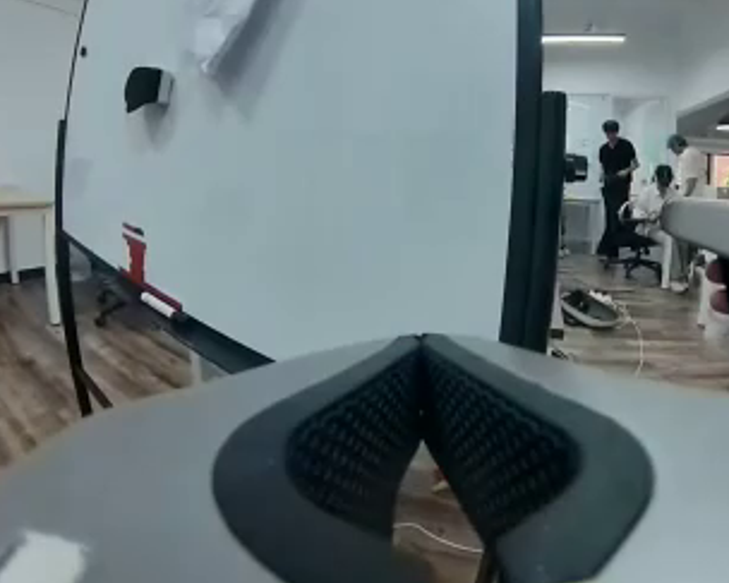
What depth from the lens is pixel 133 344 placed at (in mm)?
2066

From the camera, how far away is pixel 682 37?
322.2cm

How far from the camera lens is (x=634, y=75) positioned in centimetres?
382.7

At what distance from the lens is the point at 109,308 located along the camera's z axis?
2.272 meters

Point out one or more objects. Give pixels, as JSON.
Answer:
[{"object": "whiteboard", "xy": [308, 82]}]

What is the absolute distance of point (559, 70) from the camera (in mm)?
4327
